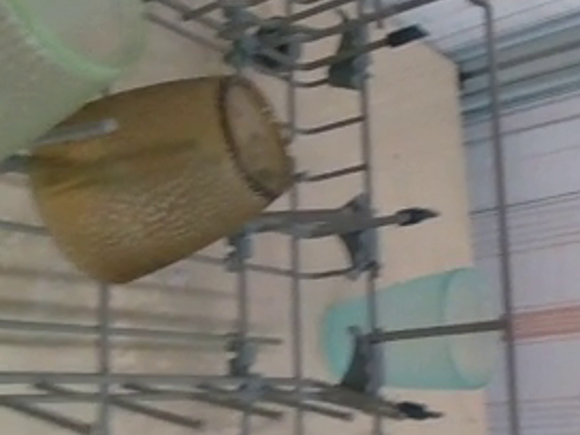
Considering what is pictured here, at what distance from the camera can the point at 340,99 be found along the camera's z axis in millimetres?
625

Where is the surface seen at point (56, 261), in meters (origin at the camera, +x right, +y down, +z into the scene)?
(-0.108, 0.021, 0.399)

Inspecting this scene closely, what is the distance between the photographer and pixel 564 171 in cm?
78.1

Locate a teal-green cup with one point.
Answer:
(442, 314)

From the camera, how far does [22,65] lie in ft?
0.677

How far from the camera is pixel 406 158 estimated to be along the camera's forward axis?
0.688m

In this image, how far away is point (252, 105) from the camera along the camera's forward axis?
12.94 inches

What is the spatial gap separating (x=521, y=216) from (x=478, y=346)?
314 millimetres

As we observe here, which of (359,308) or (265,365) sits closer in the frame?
(265,365)

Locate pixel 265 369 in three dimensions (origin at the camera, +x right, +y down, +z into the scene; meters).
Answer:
(-0.014, 0.092, 0.498)

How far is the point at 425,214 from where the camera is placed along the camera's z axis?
433 millimetres

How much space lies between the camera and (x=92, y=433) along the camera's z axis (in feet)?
1.216

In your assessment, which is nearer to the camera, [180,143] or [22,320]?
[180,143]

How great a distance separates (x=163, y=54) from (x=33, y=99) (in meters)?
0.273

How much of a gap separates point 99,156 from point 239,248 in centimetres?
14.3

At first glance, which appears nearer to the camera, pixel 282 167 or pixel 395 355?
pixel 282 167

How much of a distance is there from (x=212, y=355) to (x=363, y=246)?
104 mm

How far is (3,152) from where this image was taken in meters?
0.232
